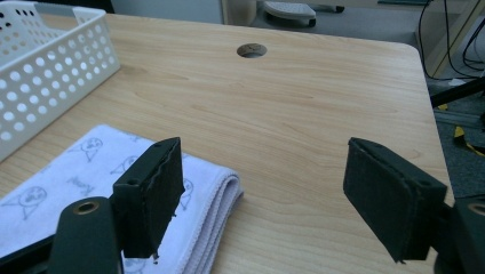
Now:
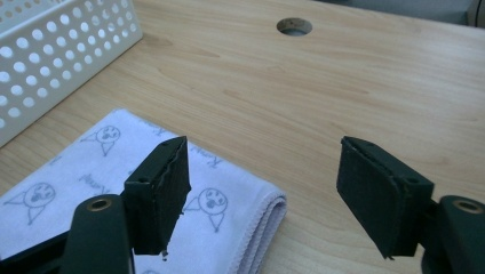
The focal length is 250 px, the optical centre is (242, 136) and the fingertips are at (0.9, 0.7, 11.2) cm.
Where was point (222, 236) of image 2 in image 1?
[189, 213]
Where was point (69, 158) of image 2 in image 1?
[58, 165]
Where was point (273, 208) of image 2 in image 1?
[229, 185]
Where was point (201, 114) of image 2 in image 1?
[173, 126]
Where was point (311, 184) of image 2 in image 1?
[266, 171]
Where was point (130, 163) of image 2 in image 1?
[112, 165]
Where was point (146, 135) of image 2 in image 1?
[125, 142]
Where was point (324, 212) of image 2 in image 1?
[276, 192]
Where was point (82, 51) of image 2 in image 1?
[67, 82]
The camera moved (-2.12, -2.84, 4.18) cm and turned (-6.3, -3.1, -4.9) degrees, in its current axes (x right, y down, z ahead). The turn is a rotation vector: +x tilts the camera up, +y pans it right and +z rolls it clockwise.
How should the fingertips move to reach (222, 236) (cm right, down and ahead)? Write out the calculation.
In image 1: (189, 213)
Lens distortion: small
Without the rotation = (189, 213) rotated by (6.3, 3.1, 4.9) degrees = (199, 179)
Disparity in y = 179 − 236 = -57 px
Pixels from centre = 179 − 136 = 43 px
Depth = (focal length × move down − pixels from centre × move ahead) / disparity = (250 × (-2.84) − 43 × 4.18) / (-57) = (-710 − 179.74) / (-57) = -889.74 / (-57) = 15.6 cm
Right of the camera = (x − centre x) × depth / focal length = (222 − 242) × 15.6 / 250 = -1.2 cm
Down from the camera = (y − centre y) × depth / focal length = (236 − 136) × 15.6 / 250 = 6.2 cm
From the fingertips = (right, down, depth) − fingertips = (-1.2, 6.2, 15.6) − (0.9, 0.7, 11.2) = (-2.1, 5.5, 4.4) cm
Between the fingers? no
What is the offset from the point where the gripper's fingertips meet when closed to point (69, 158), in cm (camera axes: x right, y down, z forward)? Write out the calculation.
In image 1: (58, 165)
Lens distortion: small
Without the rotation = (58, 165) rotated by (6.3, 3.1, 4.9) degrees = (78, 122)
Disparity in y = 122 − 158 = -36 px
Pixels from centre = 122 − 136 = -14 px
Depth = (focal length × move down − pixels from centre × move ahead) / disparity = (250 × (-2.84) − (-14) × 4.18) / (-36) = (-710 − (-58.52)) / (-36) = -651.48 / (-36) = 18.1 cm
Right of the camera ≈ -12.7 cm
Down from the camera ≈ 1.6 cm
From the fingertips = (right, down, depth) − fingertips = (-12.7, 1.6, 18.1) − (0.9, 0.7, 11.2) = (-13.6, 0.9, 6.9) cm
Between the fingers? no
